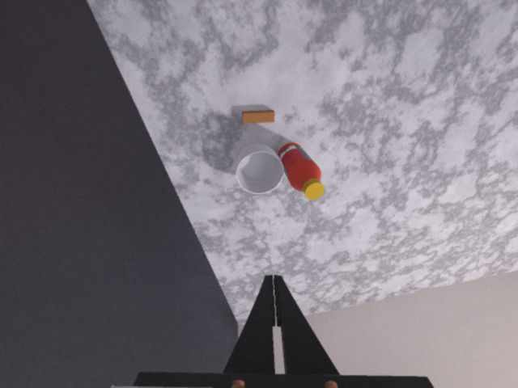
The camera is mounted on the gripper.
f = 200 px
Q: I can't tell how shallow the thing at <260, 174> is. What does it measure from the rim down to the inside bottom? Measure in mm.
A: 55 mm.
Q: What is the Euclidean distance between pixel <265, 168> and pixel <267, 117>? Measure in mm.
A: 107 mm.
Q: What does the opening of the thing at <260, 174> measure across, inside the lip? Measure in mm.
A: 83 mm.
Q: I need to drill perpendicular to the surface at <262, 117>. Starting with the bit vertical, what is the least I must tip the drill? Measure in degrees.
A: 0 deg.
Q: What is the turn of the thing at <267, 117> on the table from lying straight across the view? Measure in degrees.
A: 1 deg.
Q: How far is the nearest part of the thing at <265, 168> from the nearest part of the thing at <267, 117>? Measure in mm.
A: 39 mm.
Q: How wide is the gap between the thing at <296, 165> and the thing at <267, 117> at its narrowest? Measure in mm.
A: 56 mm.
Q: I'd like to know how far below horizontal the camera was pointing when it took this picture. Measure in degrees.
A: 56 deg.
